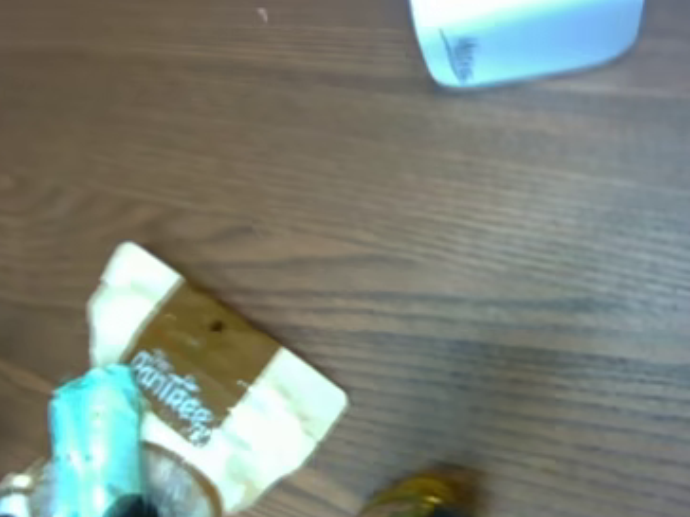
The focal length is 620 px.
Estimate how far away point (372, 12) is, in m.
0.324
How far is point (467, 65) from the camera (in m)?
0.280
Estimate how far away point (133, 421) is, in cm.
31.0
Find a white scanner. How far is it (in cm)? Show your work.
Location: (516, 23)
Edges: (416, 27), (637, 27)
Apparent size = 637 - 416 = 221 px
True size ≈ 9.2 cm
Depth = focal length · true size / apparent size = 620 · 9.2 / 221 = 25.8 cm
